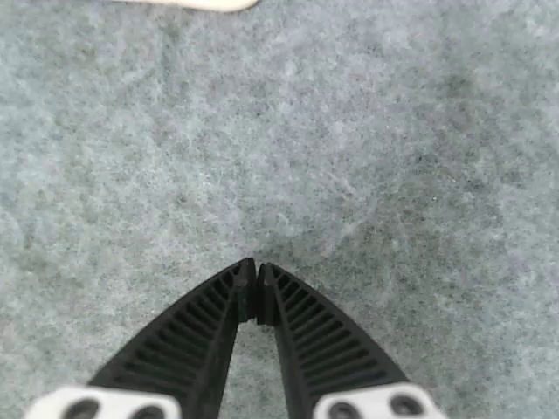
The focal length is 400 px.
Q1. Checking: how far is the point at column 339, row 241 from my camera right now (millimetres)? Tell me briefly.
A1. That's 161 mm.

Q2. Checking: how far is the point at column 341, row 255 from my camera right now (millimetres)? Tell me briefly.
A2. That's 161 mm.

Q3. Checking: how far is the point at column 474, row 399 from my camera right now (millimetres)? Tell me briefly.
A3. That's 158 mm.

